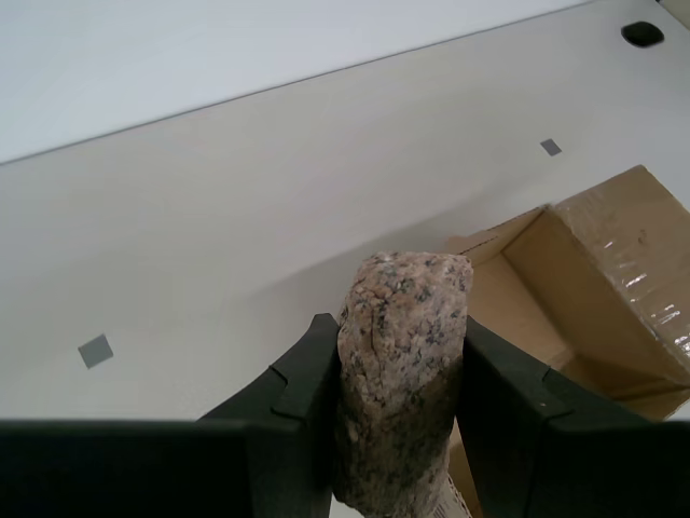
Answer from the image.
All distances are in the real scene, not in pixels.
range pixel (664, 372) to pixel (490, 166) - 303 millimetres
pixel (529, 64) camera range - 649 millimetres
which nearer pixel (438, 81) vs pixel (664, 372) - Pixel (664, 372)
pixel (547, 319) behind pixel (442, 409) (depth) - 371 millimetres
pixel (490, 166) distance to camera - 545 millimetres
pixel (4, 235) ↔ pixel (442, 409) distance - 492 millimetres
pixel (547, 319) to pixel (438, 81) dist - 363 millimetres
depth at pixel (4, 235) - 411 millimetres
